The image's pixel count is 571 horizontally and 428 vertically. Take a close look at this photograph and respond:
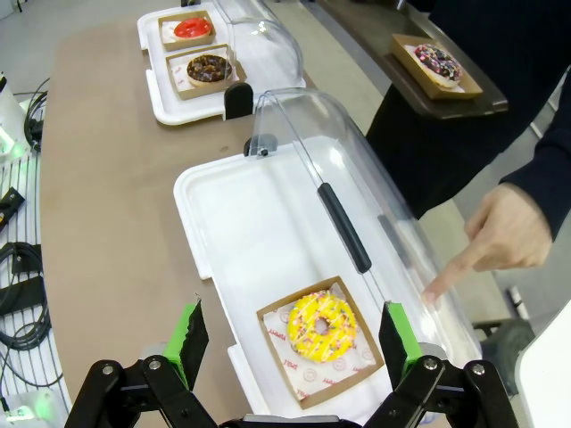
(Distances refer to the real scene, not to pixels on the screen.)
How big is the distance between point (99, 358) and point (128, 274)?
13.3 cm

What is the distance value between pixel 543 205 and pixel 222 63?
61.6 cm

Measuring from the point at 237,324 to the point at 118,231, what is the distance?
0.236 m

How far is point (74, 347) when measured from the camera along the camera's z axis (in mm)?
373

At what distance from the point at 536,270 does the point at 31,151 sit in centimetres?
259.0

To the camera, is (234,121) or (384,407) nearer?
(384,407)

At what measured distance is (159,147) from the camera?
0.537 m

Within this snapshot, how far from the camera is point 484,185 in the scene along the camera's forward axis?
1864 mm

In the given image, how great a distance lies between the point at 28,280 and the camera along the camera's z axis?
0.512m

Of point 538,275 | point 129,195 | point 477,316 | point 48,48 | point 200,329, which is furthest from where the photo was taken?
point 48,48

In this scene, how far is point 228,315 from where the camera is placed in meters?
0.415

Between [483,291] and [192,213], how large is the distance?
1696 mm

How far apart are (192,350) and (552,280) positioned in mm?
2434

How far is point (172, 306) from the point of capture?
0.426 metres

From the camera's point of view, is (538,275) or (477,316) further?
(538,275)

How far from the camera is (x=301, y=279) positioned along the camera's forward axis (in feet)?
1.527

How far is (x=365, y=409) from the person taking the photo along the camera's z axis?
0.380m

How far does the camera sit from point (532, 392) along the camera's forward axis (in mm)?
434

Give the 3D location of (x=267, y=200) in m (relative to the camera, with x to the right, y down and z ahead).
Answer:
(-0.030, -0.034, 0.514)

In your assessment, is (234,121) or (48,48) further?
(48,48)

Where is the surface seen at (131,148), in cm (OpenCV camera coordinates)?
(-27.9, -13.2, 52.9)

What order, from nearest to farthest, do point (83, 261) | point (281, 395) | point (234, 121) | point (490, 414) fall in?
point (490, 414) → point (281, 395) → point (83, 261) → point (234, 121)

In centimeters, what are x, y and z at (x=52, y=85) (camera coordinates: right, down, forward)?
(-55.8, -32.6, 57.6)
